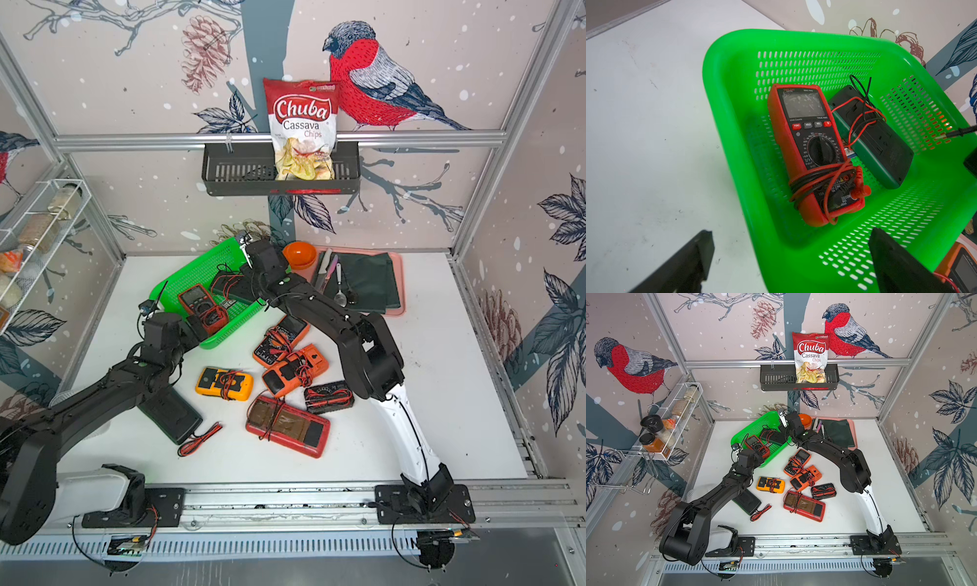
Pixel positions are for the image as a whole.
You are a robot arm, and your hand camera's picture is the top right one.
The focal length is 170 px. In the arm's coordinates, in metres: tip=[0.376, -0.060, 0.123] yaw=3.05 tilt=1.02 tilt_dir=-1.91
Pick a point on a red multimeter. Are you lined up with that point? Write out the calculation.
Red multimeter: pixel (812, 154)
Where the gripper would land if lowered straight down: (782, 236)
Gap right in the image ≈ 0.047 m
Gap up in the image ≈ 0.080 m
Image right, in the arm's axes = (cos(yaw), sin(yaw)) = (cos(3.05), sin(3.05)) = (-0.996, 0.091)
Image up, in the arm's axes = (-sin(yaw), cos(yaw)) = (-0.091, -0.996)
Move = gap right × image right + gap up × image up = 0.047 × (-0.996, 0.091) + 0.080 × (-0.091, -0.996) = (-0.054, -0.075) m
Goal = tip + move = (0.376, -0.060) + (-0.054, -0.075) = (0.322, -0.135) m
Distance to move = √((-0.054)² + (-0.075)²) = 0.092 m
Lined up (within 0.02 m)? 0.092 ≥ 0.02, so no
